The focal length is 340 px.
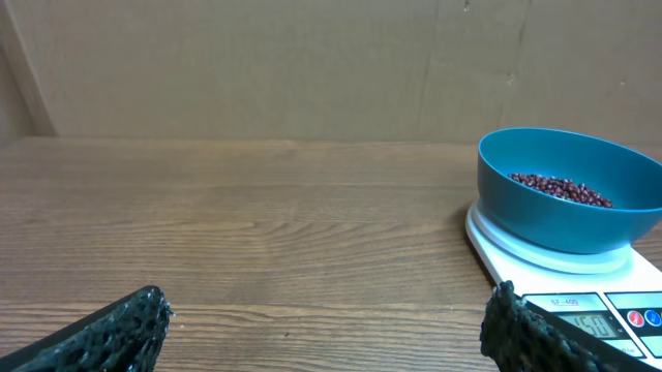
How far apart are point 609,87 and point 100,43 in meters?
0.844

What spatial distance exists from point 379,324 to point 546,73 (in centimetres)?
52.3

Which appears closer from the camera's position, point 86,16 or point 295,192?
point 295,192

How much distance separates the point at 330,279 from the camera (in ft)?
1.056

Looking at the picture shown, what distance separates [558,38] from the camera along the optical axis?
1.742ft

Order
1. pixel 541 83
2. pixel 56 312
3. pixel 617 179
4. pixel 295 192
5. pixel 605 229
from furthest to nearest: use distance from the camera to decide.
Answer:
pixel 541 83 > pixel 295 192 > pixel 617 179 > pixel 56 312 > pixel 605 229

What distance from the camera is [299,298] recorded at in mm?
302

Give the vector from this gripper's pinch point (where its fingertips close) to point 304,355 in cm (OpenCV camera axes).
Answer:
(-2.0, 9.4, 15.9)

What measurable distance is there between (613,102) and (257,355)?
0.699m

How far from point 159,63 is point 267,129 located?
20.0 centimetres

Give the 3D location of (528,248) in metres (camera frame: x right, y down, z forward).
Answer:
(0.178, 0.056, 0.304)

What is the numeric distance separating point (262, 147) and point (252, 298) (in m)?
0.329

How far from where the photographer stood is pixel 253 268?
33.2 centimetres

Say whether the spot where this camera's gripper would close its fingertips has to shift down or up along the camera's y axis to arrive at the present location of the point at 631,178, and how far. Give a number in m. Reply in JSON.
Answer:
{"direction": "up", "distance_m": 0.043}

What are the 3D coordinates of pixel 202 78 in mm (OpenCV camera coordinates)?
(-215, -182, 554)

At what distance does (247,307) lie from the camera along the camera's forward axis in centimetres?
29.2

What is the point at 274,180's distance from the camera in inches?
19.06

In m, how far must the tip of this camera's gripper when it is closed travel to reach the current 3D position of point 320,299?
0.216

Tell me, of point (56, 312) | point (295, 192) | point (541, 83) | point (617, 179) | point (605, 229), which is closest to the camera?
point (605, 229)

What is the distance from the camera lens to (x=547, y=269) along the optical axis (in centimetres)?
30.3

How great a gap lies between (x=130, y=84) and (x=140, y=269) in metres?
0.371

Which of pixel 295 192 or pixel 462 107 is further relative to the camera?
pixel 462 107

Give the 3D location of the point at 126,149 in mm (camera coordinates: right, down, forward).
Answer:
(-350, -65, 567)

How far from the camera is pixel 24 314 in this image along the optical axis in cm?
28.1

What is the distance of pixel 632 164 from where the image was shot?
0.333 m

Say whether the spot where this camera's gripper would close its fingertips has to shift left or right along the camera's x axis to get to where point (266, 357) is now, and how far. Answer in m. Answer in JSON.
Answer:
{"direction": "left", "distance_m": 0.049}
